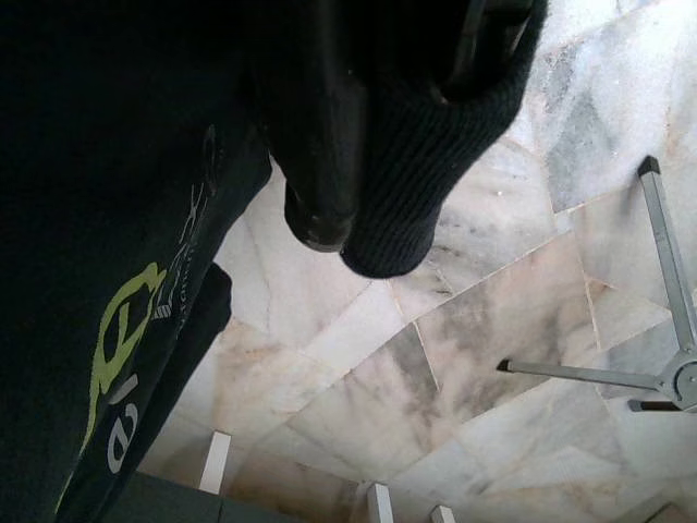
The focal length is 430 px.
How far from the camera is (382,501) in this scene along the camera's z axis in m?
0.959

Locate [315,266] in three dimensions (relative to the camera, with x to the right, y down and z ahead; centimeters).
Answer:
(-5.9, 0.1, 75.8)

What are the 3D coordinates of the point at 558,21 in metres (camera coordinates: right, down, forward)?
(0.299, -0.350, 0.625)

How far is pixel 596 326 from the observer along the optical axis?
86.9cm

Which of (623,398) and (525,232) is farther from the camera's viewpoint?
(623,398)

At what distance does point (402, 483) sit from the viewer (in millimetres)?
1003

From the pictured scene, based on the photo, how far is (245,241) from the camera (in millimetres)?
727

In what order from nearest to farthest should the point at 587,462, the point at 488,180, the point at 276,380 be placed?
the point at 488,180 < the point at 276,380 < the point at 587,462

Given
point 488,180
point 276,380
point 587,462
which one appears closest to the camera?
point 488,180

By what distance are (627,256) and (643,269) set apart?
48 mm

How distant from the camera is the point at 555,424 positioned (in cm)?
97.1

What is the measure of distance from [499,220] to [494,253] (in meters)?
0.062

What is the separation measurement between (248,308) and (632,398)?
84.9 cm

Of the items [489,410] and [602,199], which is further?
[489,410]

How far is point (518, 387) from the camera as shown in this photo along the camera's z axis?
0.918 m

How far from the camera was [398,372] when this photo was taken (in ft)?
2.864

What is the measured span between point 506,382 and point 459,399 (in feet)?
0.344

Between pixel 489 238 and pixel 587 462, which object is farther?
pixel 587 462

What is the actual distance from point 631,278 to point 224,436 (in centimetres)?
85.5

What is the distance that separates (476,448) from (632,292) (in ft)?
1.528

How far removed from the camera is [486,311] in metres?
0.829

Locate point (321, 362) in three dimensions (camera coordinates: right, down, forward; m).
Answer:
(-0.053, 0.187, 0.845)

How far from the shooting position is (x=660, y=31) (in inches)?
25.40
